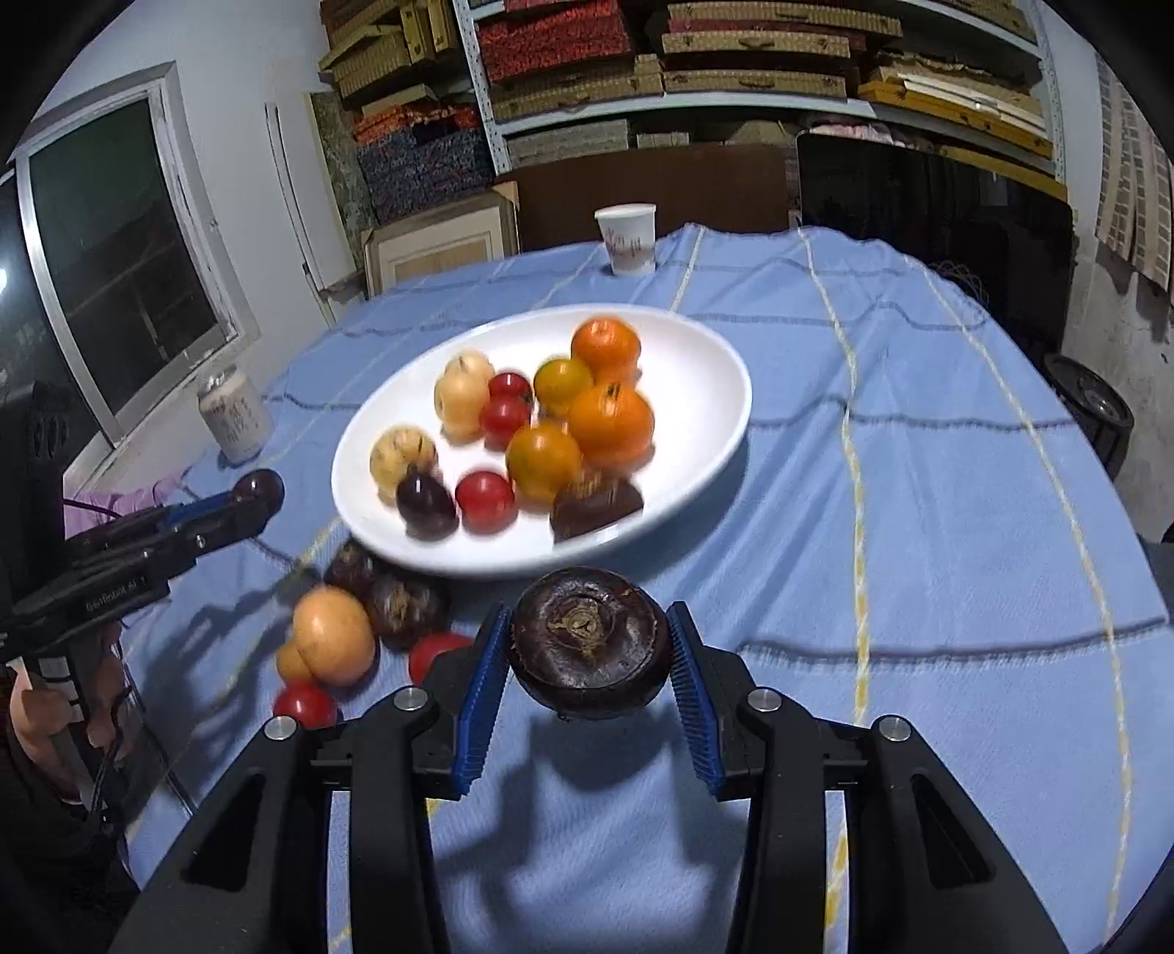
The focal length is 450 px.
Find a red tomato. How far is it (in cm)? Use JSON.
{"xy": [486, 501], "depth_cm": 21.5}
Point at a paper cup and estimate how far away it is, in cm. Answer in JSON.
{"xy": [629, 227], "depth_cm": 45.4}
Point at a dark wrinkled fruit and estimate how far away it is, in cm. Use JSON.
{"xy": [588, 647], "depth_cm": 10.6}
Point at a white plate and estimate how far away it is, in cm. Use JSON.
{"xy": [695, 382], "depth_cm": 27.6}
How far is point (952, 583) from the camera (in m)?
0.157
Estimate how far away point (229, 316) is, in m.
1.040
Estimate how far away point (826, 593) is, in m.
0.171
